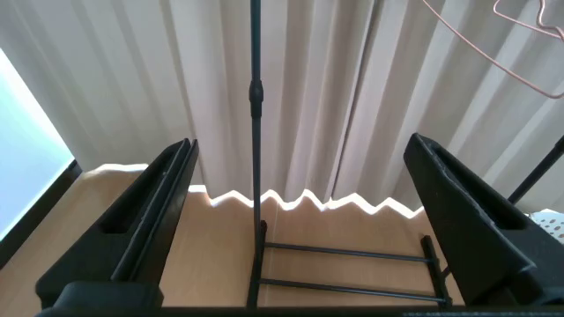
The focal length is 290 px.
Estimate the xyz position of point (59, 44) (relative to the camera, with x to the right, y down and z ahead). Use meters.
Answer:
(-0.866, -0.442, 1.120)

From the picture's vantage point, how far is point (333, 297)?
1.16 meters

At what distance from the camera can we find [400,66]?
1.01m

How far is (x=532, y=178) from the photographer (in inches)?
30.30

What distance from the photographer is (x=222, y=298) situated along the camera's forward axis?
1143mm

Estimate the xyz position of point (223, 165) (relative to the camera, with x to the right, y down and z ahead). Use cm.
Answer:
(-28.1, 3.7, 141.3)

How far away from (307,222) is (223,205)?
435 millimetres

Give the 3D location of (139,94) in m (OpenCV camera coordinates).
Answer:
(-0.602, -0.268, 1.226)

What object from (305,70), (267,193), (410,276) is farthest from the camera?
(267,193)

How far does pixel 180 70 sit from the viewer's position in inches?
43.70

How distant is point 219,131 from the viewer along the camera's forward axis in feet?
4.17

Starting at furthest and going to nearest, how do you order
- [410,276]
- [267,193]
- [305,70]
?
[267,193] → [410,276] → [305,70]

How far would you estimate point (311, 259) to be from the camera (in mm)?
1279

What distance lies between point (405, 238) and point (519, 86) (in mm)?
771

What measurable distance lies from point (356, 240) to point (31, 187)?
5.147ft

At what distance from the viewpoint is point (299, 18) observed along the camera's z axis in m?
0.92

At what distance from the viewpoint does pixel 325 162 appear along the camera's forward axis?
130.6 centimetres

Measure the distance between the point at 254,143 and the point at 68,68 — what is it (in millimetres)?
970

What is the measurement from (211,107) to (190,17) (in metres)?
0.35

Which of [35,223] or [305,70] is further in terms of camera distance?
[35,223]

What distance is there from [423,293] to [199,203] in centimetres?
110.1

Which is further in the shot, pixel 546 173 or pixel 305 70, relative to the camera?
pixel 546 173

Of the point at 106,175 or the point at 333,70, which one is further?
the point at 106,175
